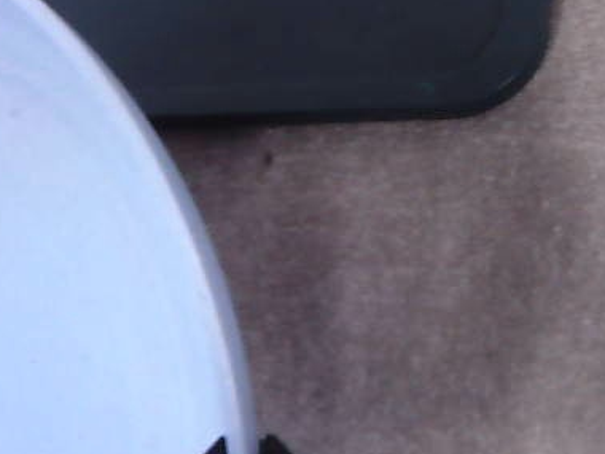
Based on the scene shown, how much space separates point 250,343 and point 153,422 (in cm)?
10.0

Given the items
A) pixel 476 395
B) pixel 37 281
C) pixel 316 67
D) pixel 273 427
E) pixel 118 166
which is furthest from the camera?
pixel 316 67

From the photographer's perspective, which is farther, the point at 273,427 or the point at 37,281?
the point at 273,427

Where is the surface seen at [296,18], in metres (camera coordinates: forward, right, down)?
(0.252, -0.002, -0.070)

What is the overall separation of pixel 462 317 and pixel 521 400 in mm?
28

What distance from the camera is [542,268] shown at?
0.671 feet

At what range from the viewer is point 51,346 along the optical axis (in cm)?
15.2

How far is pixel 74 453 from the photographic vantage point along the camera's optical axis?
0.494ft

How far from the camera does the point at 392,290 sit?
220 mm

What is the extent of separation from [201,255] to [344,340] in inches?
5.11

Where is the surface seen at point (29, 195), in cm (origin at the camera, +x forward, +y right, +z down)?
(14.9, -5.8, -0.7)

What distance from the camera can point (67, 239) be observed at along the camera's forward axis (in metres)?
0.144

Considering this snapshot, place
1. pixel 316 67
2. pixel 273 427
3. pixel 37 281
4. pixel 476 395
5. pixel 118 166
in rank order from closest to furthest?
pixel 118 166 → pixel 37 281 → pixel 476 395 → pixel 273 427 → pixel 316 67

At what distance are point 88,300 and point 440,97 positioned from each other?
0.414 feet

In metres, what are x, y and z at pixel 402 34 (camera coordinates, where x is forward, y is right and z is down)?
(0.235, 0.031, -0.060)

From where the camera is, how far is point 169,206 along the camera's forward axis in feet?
0.326

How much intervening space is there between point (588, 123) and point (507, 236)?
37mm

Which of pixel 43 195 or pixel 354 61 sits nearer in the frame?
pixel 43 195

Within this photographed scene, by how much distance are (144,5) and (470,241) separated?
157 millimetres

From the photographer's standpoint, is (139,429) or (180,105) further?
(180,105)

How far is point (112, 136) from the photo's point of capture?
128mm

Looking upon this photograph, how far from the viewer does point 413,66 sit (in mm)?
230

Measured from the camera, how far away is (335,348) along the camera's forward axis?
0.730 ft
